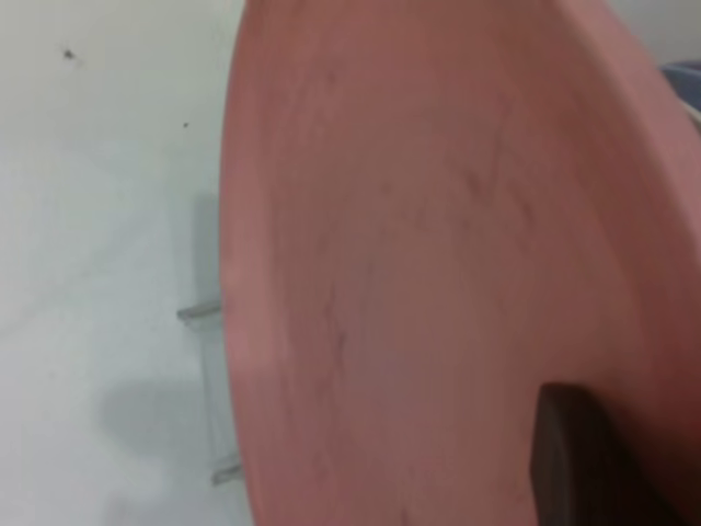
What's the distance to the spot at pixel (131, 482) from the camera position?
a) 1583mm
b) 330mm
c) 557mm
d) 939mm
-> b)
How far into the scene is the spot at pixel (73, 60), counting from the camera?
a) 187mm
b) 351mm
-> b)
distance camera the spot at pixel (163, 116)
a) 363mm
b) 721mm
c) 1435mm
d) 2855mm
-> a)
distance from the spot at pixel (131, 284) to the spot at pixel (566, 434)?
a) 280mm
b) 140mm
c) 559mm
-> a)
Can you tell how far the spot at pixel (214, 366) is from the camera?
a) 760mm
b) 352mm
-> b)
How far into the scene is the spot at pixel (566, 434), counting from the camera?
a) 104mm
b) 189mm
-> a)
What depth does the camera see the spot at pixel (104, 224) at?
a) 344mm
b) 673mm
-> a)
